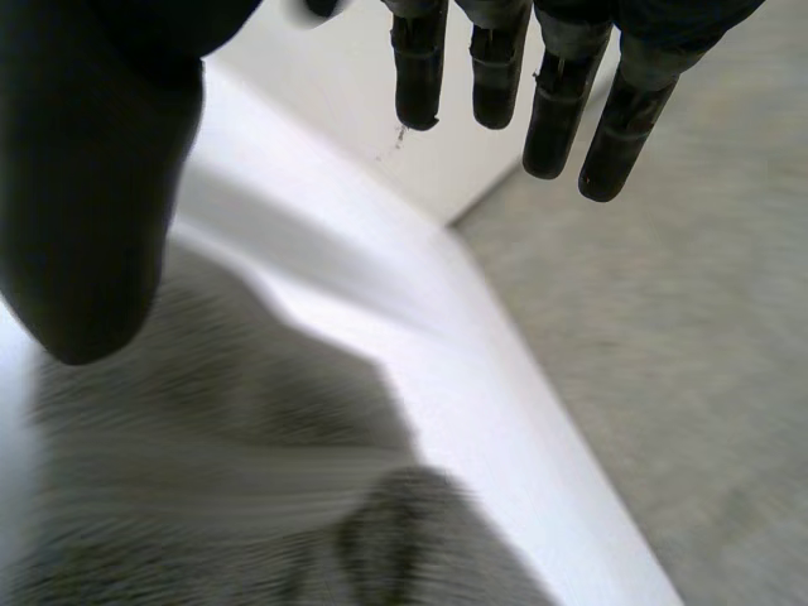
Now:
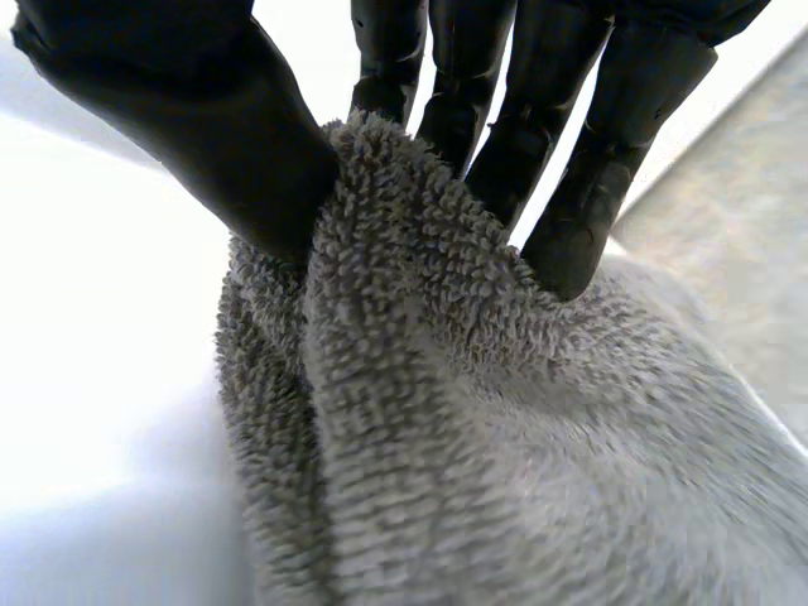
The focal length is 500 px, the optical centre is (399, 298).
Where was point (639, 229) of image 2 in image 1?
[473, 228]
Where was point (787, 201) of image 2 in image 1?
[582, 216]
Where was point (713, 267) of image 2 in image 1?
[526, 264]
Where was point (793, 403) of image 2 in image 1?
[566, 379]
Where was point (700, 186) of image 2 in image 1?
[525, 195]
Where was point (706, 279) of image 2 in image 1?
[519, 274]
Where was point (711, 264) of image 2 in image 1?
[525, 262]
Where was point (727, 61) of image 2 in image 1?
hidden
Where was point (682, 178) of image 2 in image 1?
[513, 186]
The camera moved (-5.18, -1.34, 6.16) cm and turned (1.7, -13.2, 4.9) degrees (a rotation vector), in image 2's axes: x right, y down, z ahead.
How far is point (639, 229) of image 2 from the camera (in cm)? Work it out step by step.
Same point in image 1: (473, 228)
Lens distortion: small
Without the rotation = (473, 228) rotated by (-1.7, 13.2, -4.9) degrees = (590, 228)
Parallax in x = 590 - 639 = -49 px
Pixels from centre = 590 - 399 = 191 px
Depth = (focal length * move right - pixels from centre * move ahead) / parallax = (500 * (-5.18) - 191 * 6.16) / (-49) = (-2590 - 1176.56) / (-49) = -3766.56 / (-49) = 76.9 cm
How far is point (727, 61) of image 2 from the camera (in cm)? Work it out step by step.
Same point in image 1: hidden, so can't triangulate
Estimated depth ~ 67.7 cm
